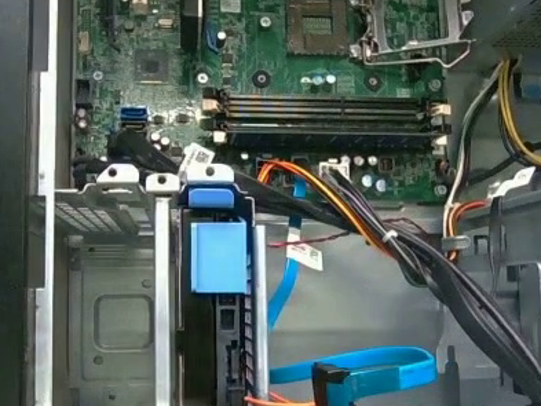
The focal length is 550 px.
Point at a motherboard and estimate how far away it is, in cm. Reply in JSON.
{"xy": [258, 35], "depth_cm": 35.9}
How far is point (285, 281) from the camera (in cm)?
29.2
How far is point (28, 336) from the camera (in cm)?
18.1
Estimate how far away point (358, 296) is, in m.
0.369
